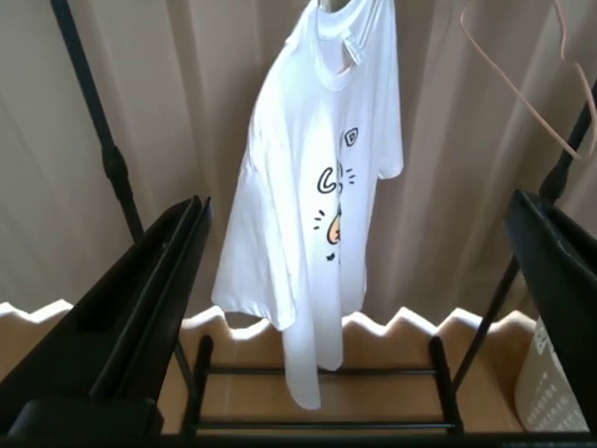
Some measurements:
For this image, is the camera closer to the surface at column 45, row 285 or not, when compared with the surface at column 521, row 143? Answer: No
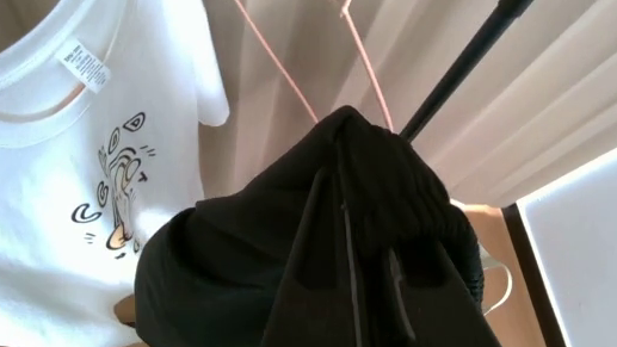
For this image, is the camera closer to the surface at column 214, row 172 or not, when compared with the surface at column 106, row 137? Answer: No
